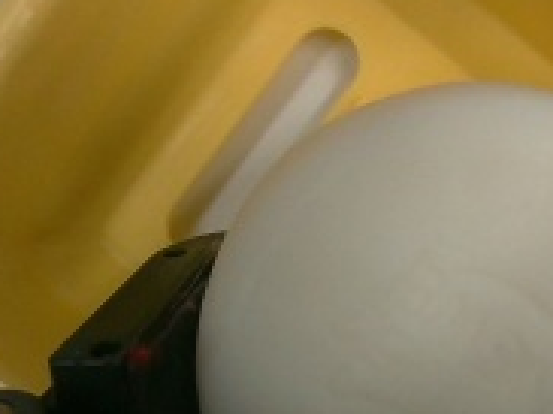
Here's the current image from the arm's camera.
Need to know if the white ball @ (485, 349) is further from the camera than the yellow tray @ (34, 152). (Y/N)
N

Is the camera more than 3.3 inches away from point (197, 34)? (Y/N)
Y

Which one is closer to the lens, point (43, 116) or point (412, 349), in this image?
Point (412, 349)

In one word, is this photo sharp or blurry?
Blurry

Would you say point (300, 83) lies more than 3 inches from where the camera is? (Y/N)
Y

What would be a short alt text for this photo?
Round white object against a slotted yellow surface

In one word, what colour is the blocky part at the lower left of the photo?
Black

